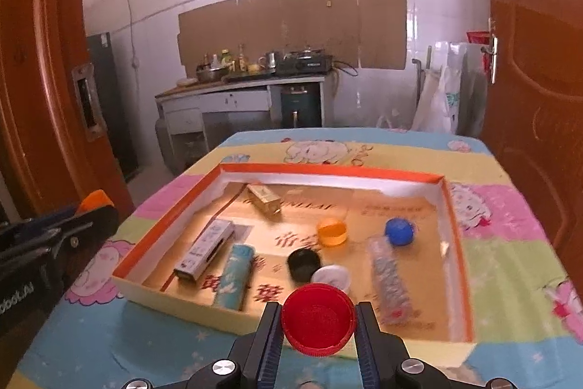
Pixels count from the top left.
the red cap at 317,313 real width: 3.0 cm
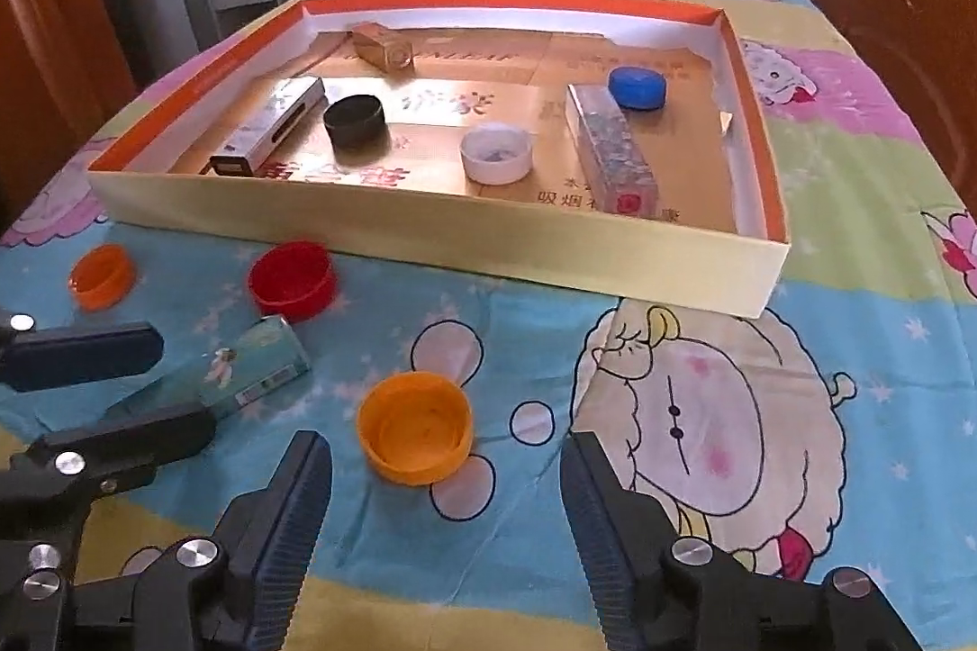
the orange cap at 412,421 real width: 3.0 cm
